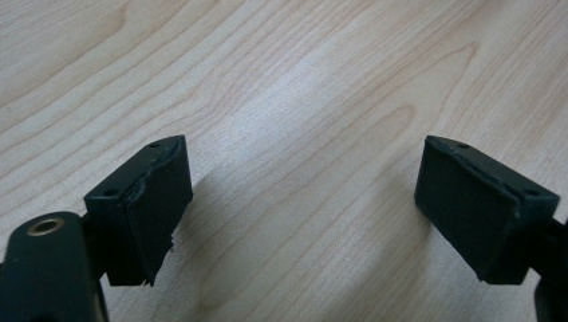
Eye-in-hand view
Operator: how far away is the surface at (448, 51) from the camera in this shot
(Unit: m)
Robot: 0.131 meters.
Operator: how far is it the surface at (291, 239) to the surface at (448, 51)
(Unit: m)
Robot: 0.110 meters.
Operator: What depth would a depth sensor at the camera report for the surface at (330, 289)? (Unit: m)
Robot: 0.093 meters.
